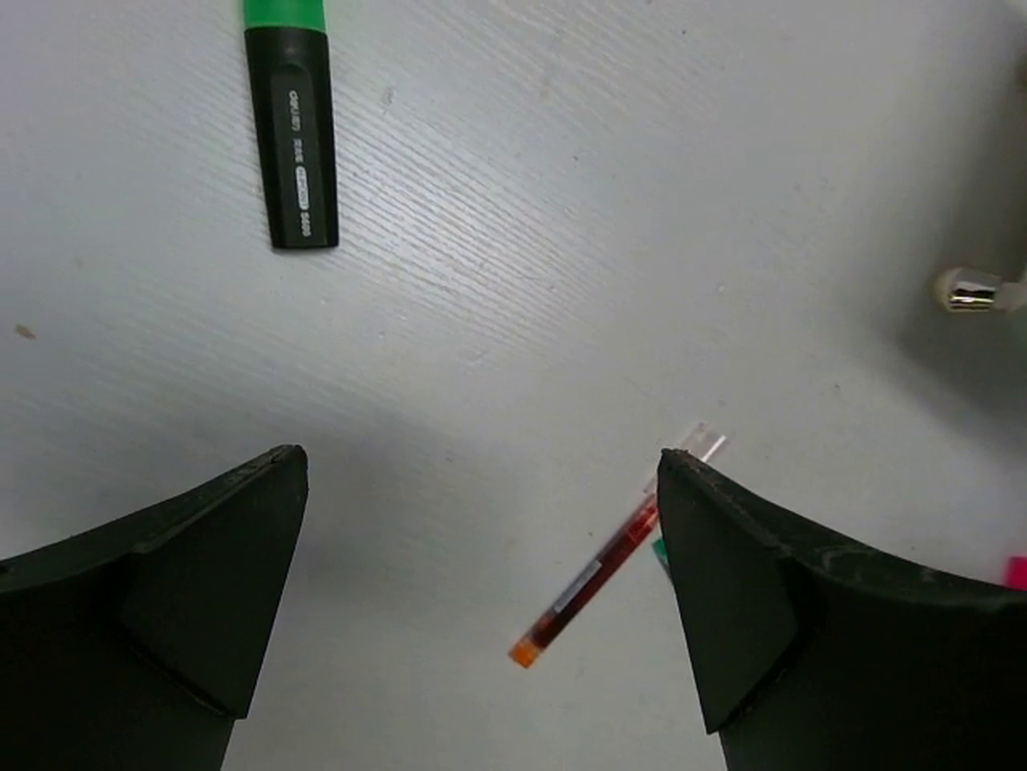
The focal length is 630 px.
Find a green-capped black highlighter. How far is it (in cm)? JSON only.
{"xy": [286, 39], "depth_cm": 20.9}
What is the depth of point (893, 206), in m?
0.315
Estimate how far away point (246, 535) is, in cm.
11.6
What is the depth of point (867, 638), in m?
0.063
